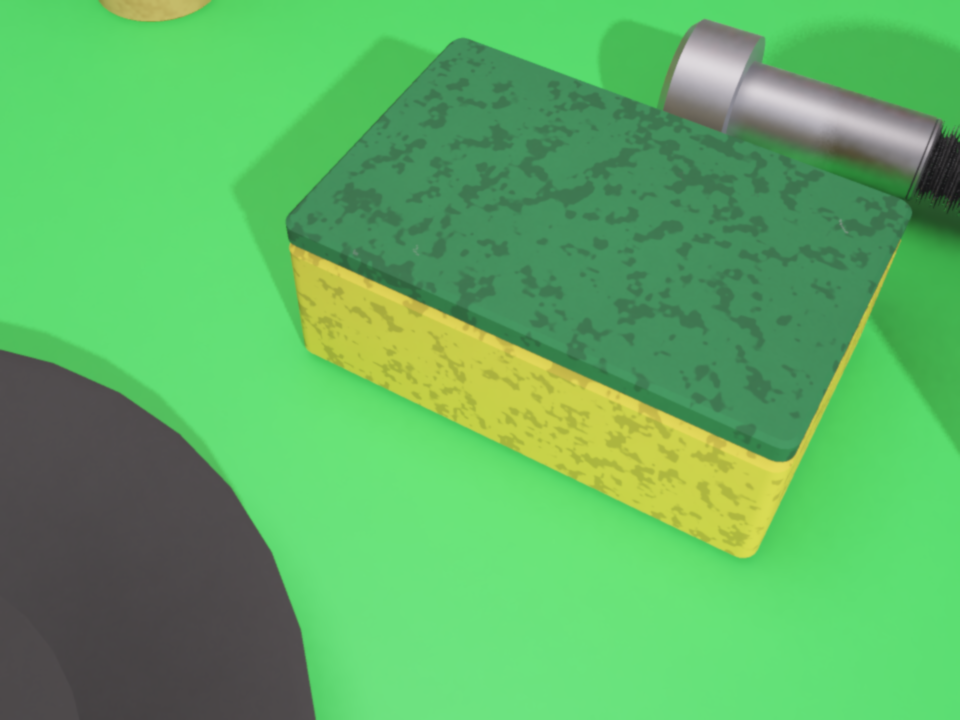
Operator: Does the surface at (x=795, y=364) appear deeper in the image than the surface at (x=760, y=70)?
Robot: no
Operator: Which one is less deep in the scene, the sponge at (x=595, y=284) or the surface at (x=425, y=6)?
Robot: The sponge at (x=595, y=284), I think.
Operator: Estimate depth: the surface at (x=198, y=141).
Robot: Approximately 29 centimetres.
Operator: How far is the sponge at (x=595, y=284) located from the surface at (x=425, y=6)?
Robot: Estimated: 14 centimetres.
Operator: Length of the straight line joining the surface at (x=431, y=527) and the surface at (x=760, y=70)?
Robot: I'd say 13 centimetres.
